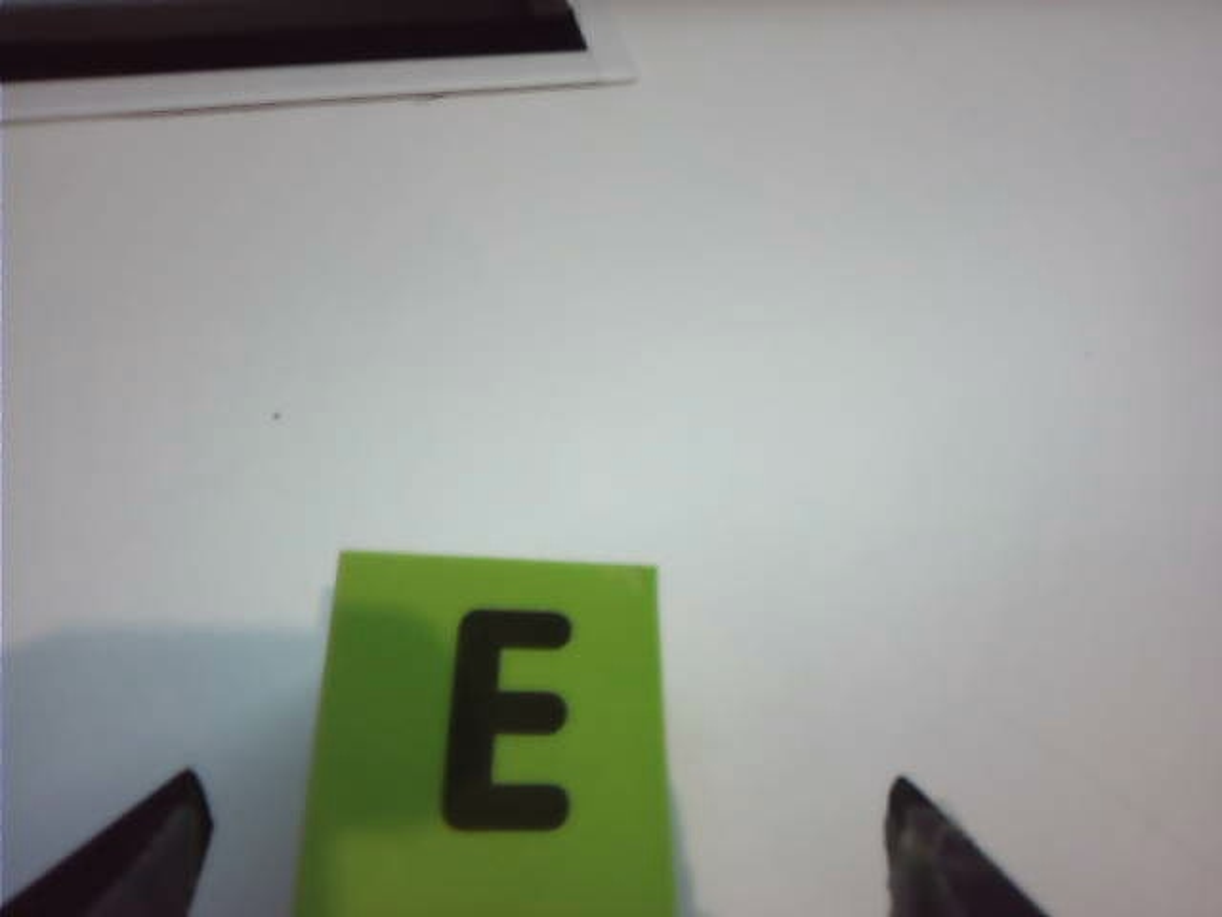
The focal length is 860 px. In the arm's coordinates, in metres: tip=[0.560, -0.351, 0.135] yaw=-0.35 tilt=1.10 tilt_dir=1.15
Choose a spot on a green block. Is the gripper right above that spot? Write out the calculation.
Green block: at (417, 830)
Going straight down, the gripper lands at: (527, 848)
Error right in the image ≈ -0.015 m
Error up in the image ≈ 0.002 m
Image right, in the arm's axes = (cos(yaw), sin(yaw)) = (cos(-0.35), sin(-0.35)) = (0.939, -0.343)
Image up, in the arm's axes = (-sin(yaw), cos(yaw)) = (0.343, 0.939)
Move = error right * image right + error up * image up = -0.015 * (0.939, -0.343) + 0.002 * (0.343, 0.939) = (-0.013, 0.007) m
Target = tip + move = (0.560, -0.351) + (-0.013, 0.007) = (0.547, -0.344) m
Length of the move = sqrt((-0.013)^2 + 0.007^2) = 0.015 m
Lined up (within 0.02 m)? 0.015 < 0.02, so yes
